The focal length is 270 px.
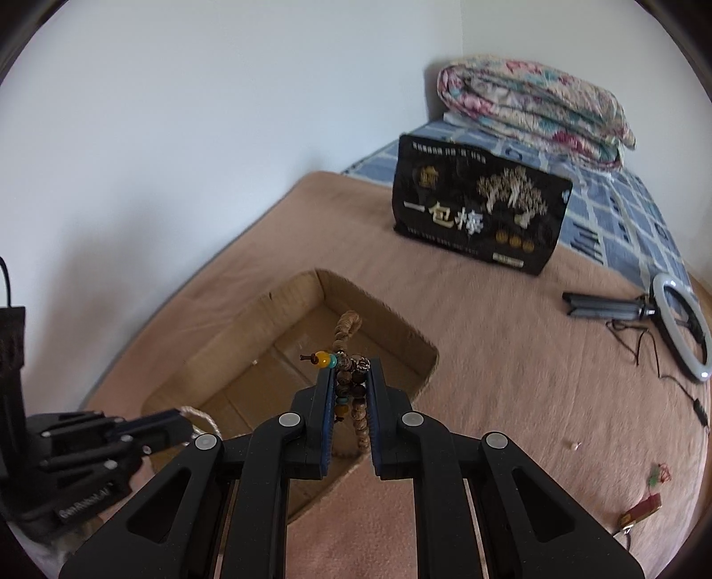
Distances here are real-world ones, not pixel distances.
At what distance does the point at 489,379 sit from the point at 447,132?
0.844 m

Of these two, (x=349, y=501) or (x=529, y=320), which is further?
(x=529, y=320)

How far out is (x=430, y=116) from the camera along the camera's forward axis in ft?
2.835

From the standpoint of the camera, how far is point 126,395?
27.0cm

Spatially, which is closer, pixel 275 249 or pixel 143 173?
pixel 143 173

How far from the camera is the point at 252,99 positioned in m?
0.348

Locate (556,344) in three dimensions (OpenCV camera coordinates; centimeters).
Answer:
(25.2, 5.9, 26.1)

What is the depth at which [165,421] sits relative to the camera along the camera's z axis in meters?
0.127

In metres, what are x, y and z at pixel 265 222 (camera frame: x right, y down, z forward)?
(-0.152, -0.132, 0.463)

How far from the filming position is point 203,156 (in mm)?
336

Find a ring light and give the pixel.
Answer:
[683,328]

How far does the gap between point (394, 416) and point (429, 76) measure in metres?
1.098

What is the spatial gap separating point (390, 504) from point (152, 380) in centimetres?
32.2

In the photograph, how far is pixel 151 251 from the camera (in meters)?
0.330

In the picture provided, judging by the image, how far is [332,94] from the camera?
47.4 centimetres

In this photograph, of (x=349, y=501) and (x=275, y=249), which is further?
(x=275, y=249)

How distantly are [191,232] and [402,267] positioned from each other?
332mm

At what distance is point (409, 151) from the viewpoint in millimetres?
317
